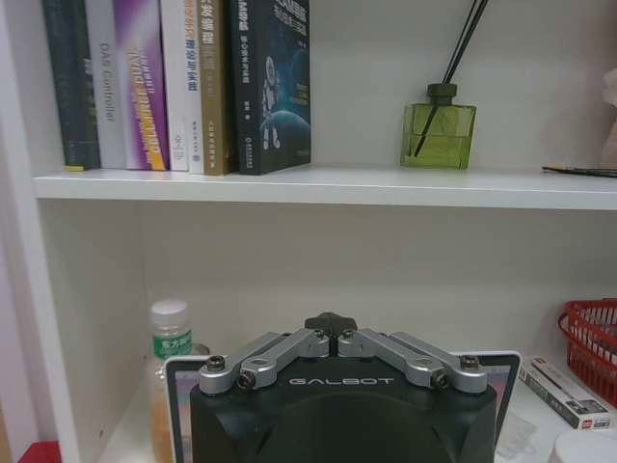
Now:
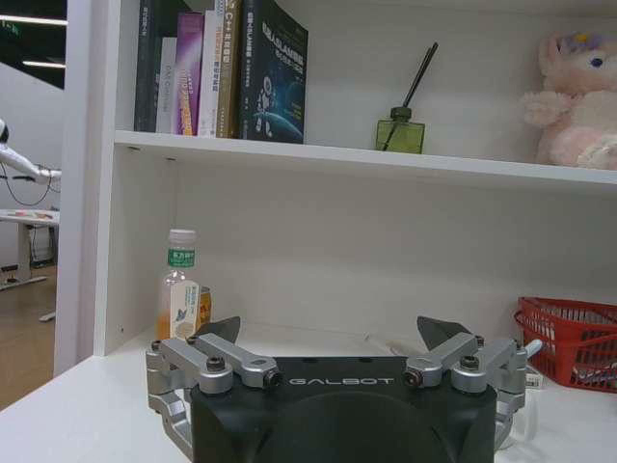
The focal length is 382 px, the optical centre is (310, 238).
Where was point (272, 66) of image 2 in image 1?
[272, 35]
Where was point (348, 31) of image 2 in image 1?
out of view
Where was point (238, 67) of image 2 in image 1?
[228, 50]
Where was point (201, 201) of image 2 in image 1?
[176, 220]
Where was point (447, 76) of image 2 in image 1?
[503, 31]
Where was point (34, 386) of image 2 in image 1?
out of view
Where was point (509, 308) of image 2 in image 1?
[551, 315]
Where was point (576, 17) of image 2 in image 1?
out of view
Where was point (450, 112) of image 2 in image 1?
[503, 83]
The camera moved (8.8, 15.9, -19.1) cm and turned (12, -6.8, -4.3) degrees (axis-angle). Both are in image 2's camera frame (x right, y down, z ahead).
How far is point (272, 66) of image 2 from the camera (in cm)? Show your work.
In image 1: (272, 35)
Lens distortion: small
Without the rotation = (272, 35) rotated by (-12, 6.8, 4.3) degrees = (330, 129)
Shift in y = 129 − 66 = 63 px
Pixels from centre = 129 − 238 = -109 px
Depth = (focal length × move down − pixels from centre × move ahead) ÷ shift = (382 × 15.9 − (-109) × (-19.1)) ÷ 63 = (6073.8 − 2081.9) ÷ 63 = 3991.9 ÷ 63 = 63.4 cm
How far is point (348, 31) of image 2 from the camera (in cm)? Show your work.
In image 1: out of view, so can't triangulate
Depth by eye ≈ 73.4 cm
